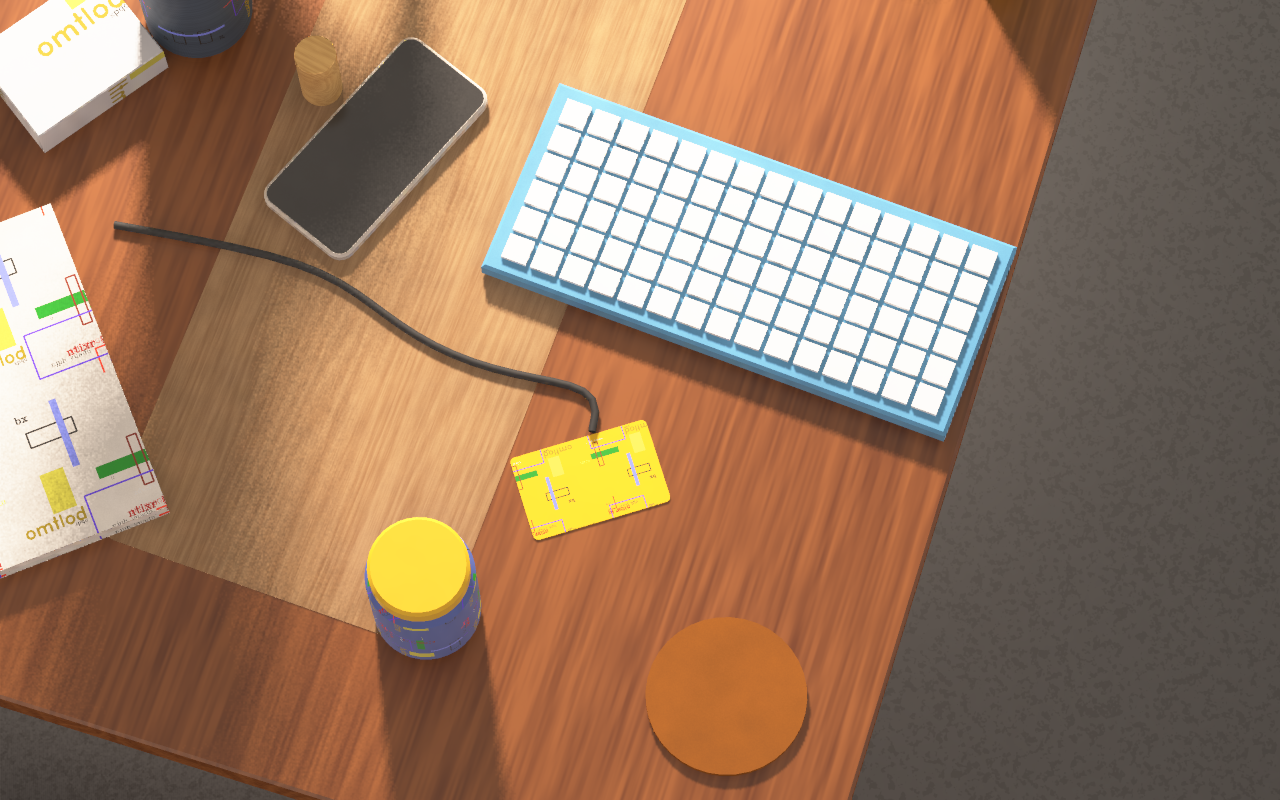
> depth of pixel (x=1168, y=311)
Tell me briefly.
It's roughly 3.29 metres from the lens.
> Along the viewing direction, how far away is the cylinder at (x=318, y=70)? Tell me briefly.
About 2.39 metres from the camera.
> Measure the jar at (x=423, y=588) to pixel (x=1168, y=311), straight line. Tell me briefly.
Somewhere around 1.20 metres.
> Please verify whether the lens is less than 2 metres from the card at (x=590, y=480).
No
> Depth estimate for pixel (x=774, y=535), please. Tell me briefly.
That's 2.36 metres.
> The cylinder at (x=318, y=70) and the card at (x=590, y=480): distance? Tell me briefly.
My estimate is 0.30 metres.
